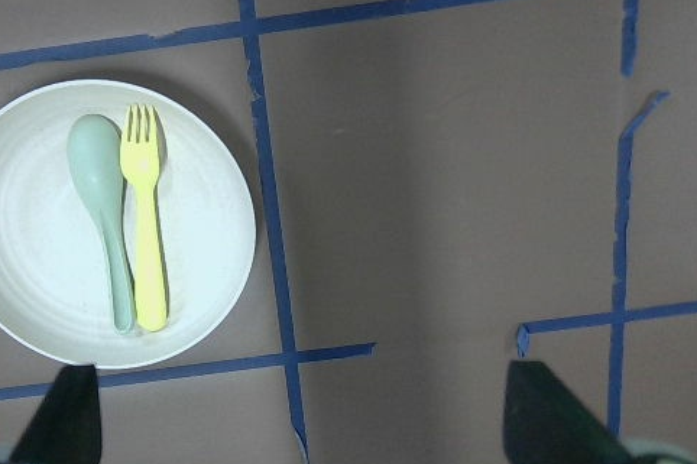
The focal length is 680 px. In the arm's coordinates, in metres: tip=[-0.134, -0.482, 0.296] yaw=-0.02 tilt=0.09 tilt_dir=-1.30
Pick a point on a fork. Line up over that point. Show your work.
Fork: at (139, 140)
Spot straight below the gripper: (267, 144)
Error right in the image ≈ -0.082 m
Error up in the image ≈ 0.006 m
Image right, in the arm's axes = (cos(yaw), sin(yaw)) = (cos(-0.02), sin(-0.02)) = (1.000, -0.020)
Image up, in the arm's axes = (-sin(yaw), cos(yaw)) = (0.020, 1.000)
Move = error right * image right + error up * image up = -0.082 * (1.000, -0.020) + 0.006 * (0.020, 1.000) = (-0.082, 0.008) m
Goal = tip + move = (-0.134, -0.482) + (-0.082, 0.008) = (-0.216, -0.474) m
Length of the move = sqrt((-0.082)^2 + 0.008^2) = 0.082 m
Lined up already (within 0.02 m)? 0.082 >= 0.02, so no
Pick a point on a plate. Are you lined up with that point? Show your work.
Plate: at (26, 247)
Spot straight below the gripper: (267, 144)
Error right in the image ≈ -0.167 m
Error up in the image ≈ -0.069 m
Image right, in the arm's axes = (cos(yaw), sin(yaw)) = (cos(-0.02), sin(-0.02)) = (1.000, -0.020)
Image up, in the arm's axes = (-sin(yaw), cos(yaw)) = (0.020, 1.000)
Move = error right * image right + error up * image up = -0.167 * (1.000, -0.020) + (-0.069) * (0.020, 1.000) = (-0.168, -0.066) m
Goal = tip + move = (-0.134, -0.482) + (-0.168, -0.066) = (-0.302, -0.548) m
Length of the move = sqrt((-0.168)^2 + (-0.066)^2) = 0.180 m
Lined up (within 0.02 m)? 0.180 >= 0.02, so no
